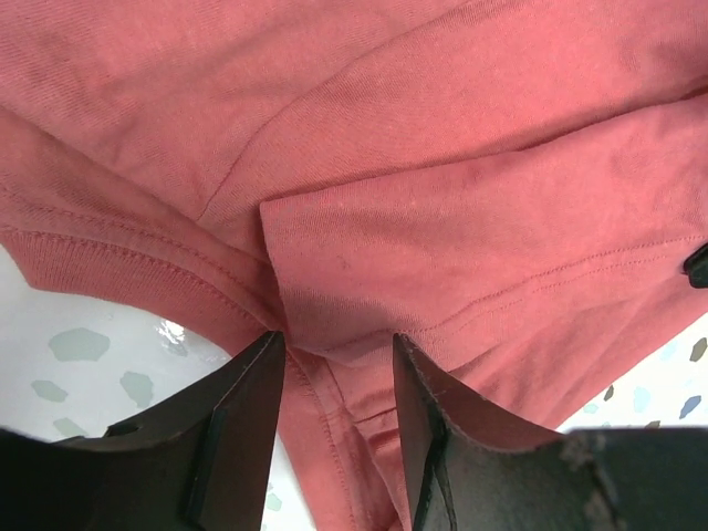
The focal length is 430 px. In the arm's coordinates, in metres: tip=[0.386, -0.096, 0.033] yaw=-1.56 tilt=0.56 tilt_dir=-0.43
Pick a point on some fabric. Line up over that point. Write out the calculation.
Fabric: pixel (470, 177)
Spot straight below the gripper: (334, 334)
Error right in the picture ≈ 0.051 m
Error up in the picture ≈ 0.052 m
Picture right, in the arm's axes = (cos(yaw), sin(yaw)) = (cos(-1.56), sin(-1.56)) = (0.011, -1.000)
Picture up, in the arm's axes = (-sin(yaw), cos(yaw)) = (1.000, 0.011)
Move = error right * picture right + error up * picture up = 0.051 * (0.011, -1.000) + 0.052 * (1.000, 0.011) = (0.053, -0.050) m
New position = tip + move = (0.386, -0.096) + (0.053, -0.050) = (0.439, -0.146) m
Length of the move = sqrt(0.053^2 + (-0.050)^2) = 0.073 m
Lined up before the move (within 0.02 m)? 0.073 >= 0.02, so no
